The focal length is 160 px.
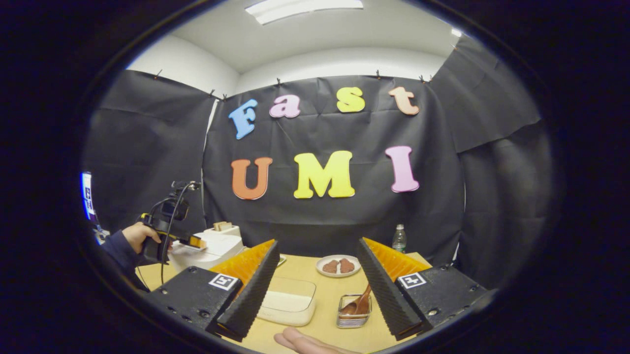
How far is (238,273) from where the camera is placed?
0.081 meters

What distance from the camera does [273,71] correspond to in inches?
54.08

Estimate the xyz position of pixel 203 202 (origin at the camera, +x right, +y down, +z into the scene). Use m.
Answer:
(-0.821, 0.196, 0.929)

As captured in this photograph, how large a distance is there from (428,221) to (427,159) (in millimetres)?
447

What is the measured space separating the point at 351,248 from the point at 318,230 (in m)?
0.237

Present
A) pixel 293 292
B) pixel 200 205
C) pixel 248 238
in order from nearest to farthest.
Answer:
pixel 293 292
pixel 200 205
pixel 248 238

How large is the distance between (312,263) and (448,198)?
0.926 m

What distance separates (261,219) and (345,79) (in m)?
1.371

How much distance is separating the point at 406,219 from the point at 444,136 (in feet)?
2.287

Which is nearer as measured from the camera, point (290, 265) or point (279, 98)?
point (290, 265)

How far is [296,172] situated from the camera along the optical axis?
3.287 feet

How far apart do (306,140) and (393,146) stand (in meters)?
0.568

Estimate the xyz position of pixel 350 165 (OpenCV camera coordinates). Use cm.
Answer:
(20.6, -9.1, 94.8)

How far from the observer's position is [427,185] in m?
0.802

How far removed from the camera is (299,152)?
102.3 cm

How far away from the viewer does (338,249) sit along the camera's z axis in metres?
0.854

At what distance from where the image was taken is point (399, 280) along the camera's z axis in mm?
65

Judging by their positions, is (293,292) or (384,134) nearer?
(293,292)

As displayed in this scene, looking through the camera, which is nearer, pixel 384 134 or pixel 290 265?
pixel 290 265

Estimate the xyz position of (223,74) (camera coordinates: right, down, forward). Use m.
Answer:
(-1.127, -1.440, 1.249)

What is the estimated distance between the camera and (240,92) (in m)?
1.407

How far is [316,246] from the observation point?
34.52 inches

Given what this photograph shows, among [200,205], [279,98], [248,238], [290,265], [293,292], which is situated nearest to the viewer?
[293,292]
